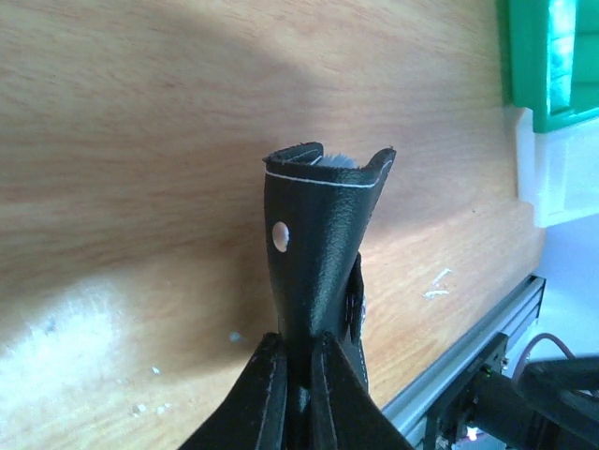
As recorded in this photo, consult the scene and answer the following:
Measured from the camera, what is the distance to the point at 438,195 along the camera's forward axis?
26.0cm

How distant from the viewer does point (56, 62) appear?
91mm

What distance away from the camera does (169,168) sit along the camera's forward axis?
11.8 centimetres

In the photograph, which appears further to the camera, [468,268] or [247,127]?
[468,268]

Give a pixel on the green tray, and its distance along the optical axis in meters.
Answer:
[552,66], 0.269 meters

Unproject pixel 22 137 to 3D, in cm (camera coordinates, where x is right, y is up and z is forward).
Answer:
(-6.8, 2.1, 9.0)

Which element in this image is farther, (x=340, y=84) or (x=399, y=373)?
(x=399, y=373)

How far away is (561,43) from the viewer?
26.0 cm

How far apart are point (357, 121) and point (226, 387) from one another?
13.5 centimetres

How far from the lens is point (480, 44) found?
0.260 m

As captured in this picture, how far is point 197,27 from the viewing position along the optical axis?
11.5 centimetres

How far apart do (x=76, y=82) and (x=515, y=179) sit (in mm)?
408

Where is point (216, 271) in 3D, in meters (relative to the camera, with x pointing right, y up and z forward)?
(-0.030, -0.019, 0.139)

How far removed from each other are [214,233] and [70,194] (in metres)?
0.049

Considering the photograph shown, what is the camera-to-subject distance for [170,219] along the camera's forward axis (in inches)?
4.78

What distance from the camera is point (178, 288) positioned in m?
0.129

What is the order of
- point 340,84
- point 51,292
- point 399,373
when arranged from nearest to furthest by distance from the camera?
point 51,292 < point 340,84 < point 399,373

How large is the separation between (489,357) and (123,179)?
17.37 inches
